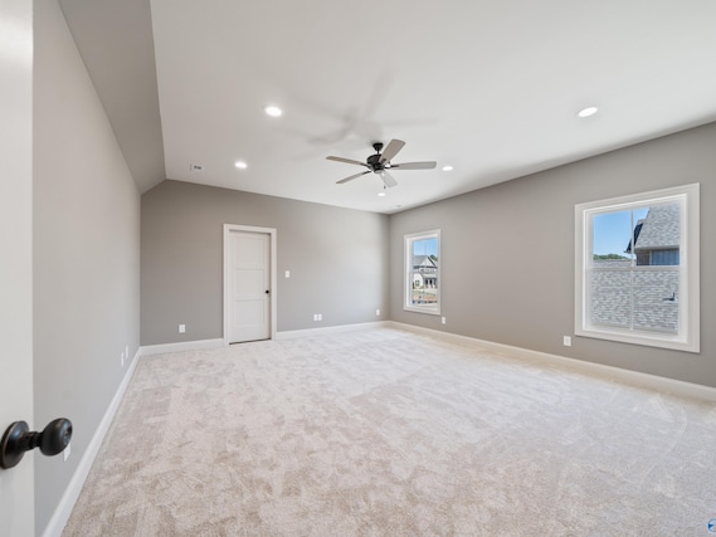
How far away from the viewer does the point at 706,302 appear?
3.00 m

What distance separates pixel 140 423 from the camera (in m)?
2.45

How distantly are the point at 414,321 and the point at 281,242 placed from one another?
3178mm

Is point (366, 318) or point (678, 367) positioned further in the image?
point (366, 318)

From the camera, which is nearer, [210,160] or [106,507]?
[106,507]

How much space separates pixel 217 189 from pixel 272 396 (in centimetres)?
359

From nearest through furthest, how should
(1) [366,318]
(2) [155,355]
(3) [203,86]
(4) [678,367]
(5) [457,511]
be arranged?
(5) [457,511], (3) [203,86], (4) [678,367], (2) [155,355], (1) [366,318]

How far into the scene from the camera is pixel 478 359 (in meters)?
4.32

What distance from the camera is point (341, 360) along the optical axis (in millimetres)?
4244

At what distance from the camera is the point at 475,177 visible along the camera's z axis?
15.0 feet

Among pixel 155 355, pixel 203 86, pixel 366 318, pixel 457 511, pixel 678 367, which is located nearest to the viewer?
pixel 457 511

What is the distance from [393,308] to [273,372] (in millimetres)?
3799

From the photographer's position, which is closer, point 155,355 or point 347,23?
point 347,23

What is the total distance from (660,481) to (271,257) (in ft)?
17.1

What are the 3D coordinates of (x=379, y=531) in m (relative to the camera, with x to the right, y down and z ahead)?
(0.10, 1.27, 1.46)

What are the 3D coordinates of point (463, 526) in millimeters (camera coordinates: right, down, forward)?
(519, 1273, 1501)

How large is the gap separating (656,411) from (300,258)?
200 inches

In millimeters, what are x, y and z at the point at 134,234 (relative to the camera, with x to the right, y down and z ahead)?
(-2912, -439, 3918)

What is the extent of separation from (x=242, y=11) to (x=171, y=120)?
1.57 metres

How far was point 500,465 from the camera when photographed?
1.95m

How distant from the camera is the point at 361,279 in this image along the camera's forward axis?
6630 millimetres

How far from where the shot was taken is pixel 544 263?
14.0 ft

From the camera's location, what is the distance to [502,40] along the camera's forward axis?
1982 millimetres
